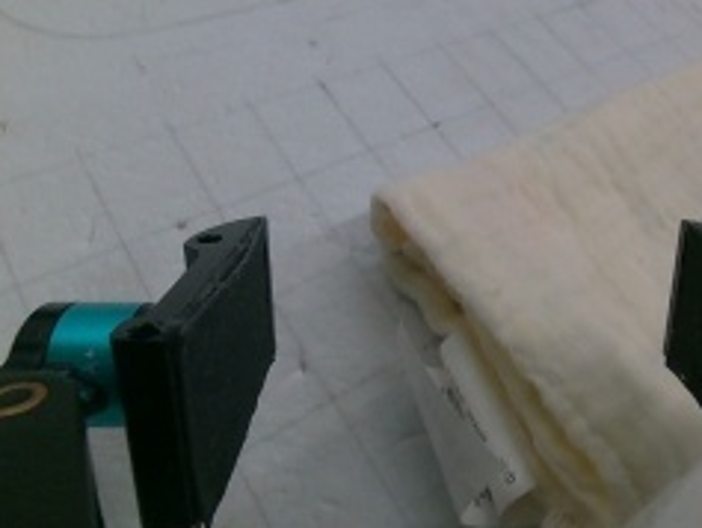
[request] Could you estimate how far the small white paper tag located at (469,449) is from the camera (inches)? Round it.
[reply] The small white paper tag located at (469,449) is at a depth of 4 inches.
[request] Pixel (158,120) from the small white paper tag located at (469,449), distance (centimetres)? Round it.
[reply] A straight line from pixel (158,120) to the small white paper tag located at (469,449) would be 10 centimetres long.
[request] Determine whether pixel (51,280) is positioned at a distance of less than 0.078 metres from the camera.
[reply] No
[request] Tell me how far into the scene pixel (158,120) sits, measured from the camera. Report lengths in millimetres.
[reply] Seen from the camera, pixel (158,120) lies at a depth of 149 millimetres.
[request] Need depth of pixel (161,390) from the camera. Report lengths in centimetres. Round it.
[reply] Seen from the camera, pixel (161,390) lies at a depth of 7 centimetres.
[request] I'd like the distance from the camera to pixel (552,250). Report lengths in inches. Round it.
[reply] The depth of pixel (552,250) is 5 inches.
